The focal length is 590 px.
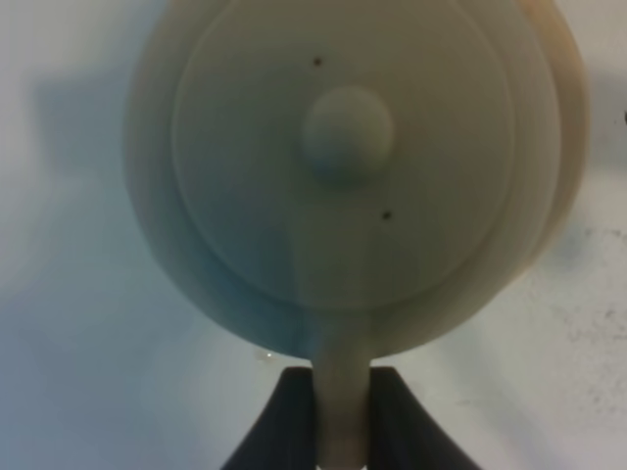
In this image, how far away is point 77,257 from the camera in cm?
19.8

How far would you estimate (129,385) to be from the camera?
207mm

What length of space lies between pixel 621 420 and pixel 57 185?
0.198m

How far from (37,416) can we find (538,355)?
6.80 inches

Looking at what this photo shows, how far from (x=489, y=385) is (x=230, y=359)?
0.283 feet

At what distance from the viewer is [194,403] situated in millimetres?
207

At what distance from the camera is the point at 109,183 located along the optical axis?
19.1 centimetres

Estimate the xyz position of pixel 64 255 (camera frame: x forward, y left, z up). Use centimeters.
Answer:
(19.8, 8.2, -0.8)

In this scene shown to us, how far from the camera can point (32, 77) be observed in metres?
0.185

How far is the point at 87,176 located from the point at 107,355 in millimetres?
62

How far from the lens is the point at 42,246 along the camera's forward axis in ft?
0.649

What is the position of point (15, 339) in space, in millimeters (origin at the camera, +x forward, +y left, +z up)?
(206, 102, -37)

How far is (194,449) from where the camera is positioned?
0.693ft

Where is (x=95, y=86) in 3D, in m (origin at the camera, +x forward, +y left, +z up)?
(0.184, 0.066, 0.045)

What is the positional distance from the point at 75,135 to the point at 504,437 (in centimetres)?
17.0

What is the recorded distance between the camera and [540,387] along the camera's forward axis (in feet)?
0.641

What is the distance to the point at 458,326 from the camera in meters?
0.174
